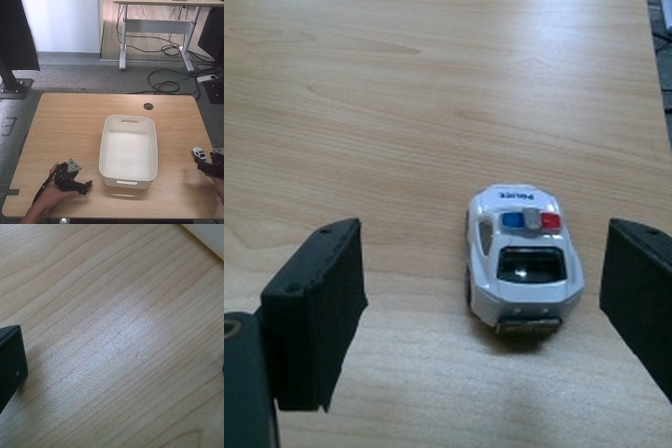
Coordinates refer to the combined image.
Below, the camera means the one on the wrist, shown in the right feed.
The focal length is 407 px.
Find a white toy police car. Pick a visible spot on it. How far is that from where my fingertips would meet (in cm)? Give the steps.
Where the fingertips would meet: at (479, 247), depth ≈ 11.2 cm
White toy police car: at (525, 260), depth ≈ 14.1 cm
Forward = object depth - fingertip depth = 14.1 - 11.2 = 2.9 cm
Right of the fingertips ≈ 1.8 cm
Down from the fingertips ≈ 0.6 cm
Distance = √(forward² + right² + down²) = √(2.9² + 1.8² + 0.6²) = 3.5 cm
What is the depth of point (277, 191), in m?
0.20
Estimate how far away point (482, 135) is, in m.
0.22
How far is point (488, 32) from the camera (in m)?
0.28
